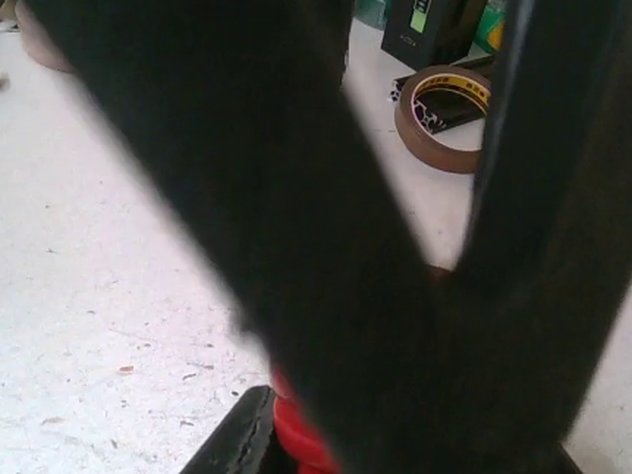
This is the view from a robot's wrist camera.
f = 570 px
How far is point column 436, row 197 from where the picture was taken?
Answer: It's roughly 42.8 cm from the lens.
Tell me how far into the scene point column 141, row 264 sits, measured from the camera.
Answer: About 34.7 cm.
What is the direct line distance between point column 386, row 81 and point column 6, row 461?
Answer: ~40.7 cm
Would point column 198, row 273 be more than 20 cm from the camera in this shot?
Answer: Yep
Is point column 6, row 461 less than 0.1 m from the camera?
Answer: Nope
